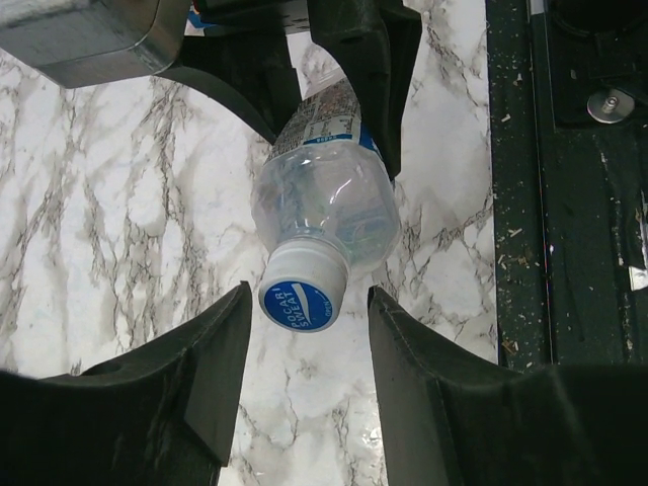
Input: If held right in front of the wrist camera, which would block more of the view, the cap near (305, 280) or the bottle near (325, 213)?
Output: The bottle.
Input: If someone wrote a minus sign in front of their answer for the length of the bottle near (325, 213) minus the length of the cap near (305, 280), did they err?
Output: Yes.
